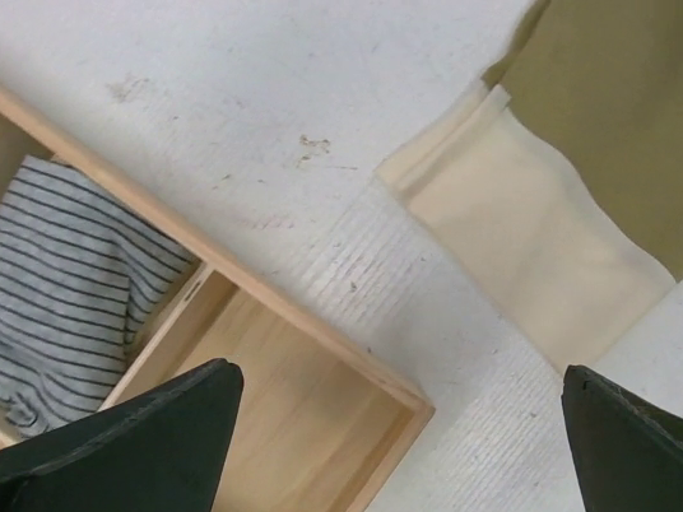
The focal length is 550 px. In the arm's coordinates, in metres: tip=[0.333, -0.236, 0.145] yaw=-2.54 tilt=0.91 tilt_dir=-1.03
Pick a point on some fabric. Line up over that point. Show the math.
Fabric: pixel (77, 268)
Spot straight below the gripper: (391, 352)
Gap right in the picture ≈ -0.133 m
Gap up in the picture ≈ 0.036 m
Picture right, in the arm's axes = (cos(yaw), sin(yaw)) = (cos(-2.54), sin(-2.54)) = (-0.824, -0.566)
Picture up, in the arm's axes = (-sin(yaw), cos(yaw)) = (0.566, -0.824)
Move = gap right × picture right + gap up × picture up = -0.133 × (-0.824, -0.566) + 0.036 × (0.566, -0.824) = (0.130, 0.046) m
New position = tip + move = (0.333, -0.236) + (0.130, 0.046) = (0.463, -0.190) m
Length of the move = √(0.130² + 0.046²) = 0.138 m
Lined up to begin with (within 0.02 m)? 0.138 ≥ 0.02, so no
